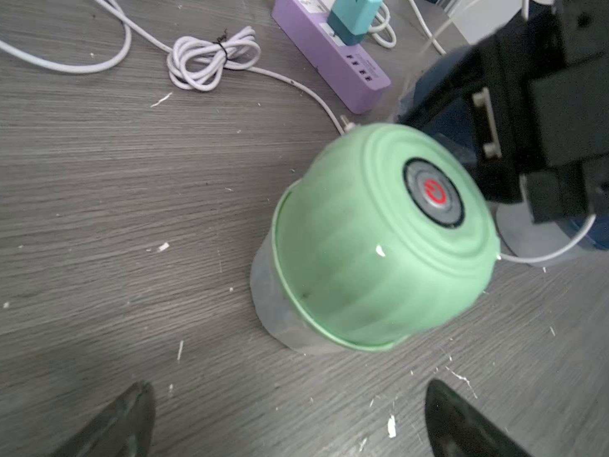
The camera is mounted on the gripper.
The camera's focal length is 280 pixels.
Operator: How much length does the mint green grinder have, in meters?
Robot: 0.122 metres
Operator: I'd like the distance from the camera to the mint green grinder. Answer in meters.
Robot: 0.090 metres
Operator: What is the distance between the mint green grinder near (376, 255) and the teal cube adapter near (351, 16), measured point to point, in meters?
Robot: 0.294 metres
